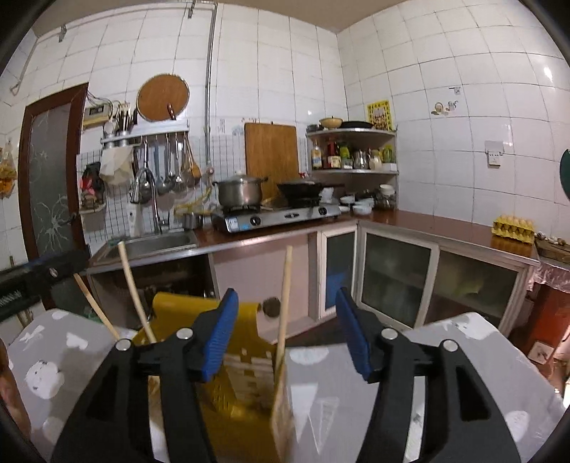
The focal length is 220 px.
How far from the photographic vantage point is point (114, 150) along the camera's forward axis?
0.90 m

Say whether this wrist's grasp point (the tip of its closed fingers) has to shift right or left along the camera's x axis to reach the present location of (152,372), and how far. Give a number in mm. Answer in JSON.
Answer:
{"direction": "left", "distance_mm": 53}

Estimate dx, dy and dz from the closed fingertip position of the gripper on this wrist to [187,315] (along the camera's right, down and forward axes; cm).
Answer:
(-8.7, 3.5, 4.0)

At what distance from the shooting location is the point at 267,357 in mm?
170

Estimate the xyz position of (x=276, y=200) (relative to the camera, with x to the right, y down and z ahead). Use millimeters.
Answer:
(-62, -226, 1490)

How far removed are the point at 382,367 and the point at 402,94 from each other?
76.91 inches

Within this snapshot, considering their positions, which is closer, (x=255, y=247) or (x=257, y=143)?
(x=255, y=247)

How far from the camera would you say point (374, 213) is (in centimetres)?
150.7

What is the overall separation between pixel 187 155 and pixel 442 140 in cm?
175.8

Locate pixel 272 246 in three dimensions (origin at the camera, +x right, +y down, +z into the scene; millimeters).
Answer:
(-65, 67, 1108)

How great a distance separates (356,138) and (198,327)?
1.85 metres

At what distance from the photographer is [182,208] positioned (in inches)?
49.68

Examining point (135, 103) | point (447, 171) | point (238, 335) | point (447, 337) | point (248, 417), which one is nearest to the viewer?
point (238, 335)

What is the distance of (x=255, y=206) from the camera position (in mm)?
1196

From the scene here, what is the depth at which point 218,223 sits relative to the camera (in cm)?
114.6

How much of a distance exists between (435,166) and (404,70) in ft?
2.79

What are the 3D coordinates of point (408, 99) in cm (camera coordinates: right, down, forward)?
(97.3, -106.4, 129.7)

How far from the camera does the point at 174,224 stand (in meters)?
1.26

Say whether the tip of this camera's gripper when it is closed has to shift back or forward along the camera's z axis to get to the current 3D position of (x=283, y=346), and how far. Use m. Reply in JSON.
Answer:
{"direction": "forward", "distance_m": 0.031}

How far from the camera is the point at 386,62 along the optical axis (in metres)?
1.32

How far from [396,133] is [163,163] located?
1.74 metres

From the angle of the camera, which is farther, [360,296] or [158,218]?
[360,296]

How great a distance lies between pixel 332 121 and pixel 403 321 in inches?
57.93

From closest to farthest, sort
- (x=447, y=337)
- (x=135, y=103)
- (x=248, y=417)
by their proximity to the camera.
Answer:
(x=248, y=417)
(x=447, y=337)
(x=135, y=103)

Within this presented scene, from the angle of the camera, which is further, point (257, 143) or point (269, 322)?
point (257, 143)

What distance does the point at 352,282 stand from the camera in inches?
56.21

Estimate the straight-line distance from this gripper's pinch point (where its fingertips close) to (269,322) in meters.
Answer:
1.18
